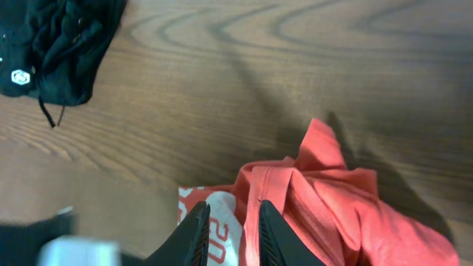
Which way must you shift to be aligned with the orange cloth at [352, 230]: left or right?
right
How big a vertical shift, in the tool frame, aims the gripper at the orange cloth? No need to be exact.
down by 0.07 m
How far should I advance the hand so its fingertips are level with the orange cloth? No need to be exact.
about 0.06 m
